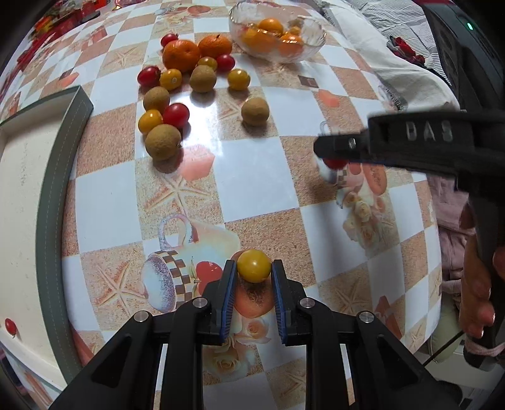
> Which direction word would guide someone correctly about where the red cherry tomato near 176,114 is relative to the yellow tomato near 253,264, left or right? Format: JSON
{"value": "left"}
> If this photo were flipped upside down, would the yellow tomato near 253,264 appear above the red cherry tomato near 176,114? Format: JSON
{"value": "yes"}
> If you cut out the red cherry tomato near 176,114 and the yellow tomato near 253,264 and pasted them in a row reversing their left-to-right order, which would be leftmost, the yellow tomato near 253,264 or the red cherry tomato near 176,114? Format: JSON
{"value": "the yellow tomato"}
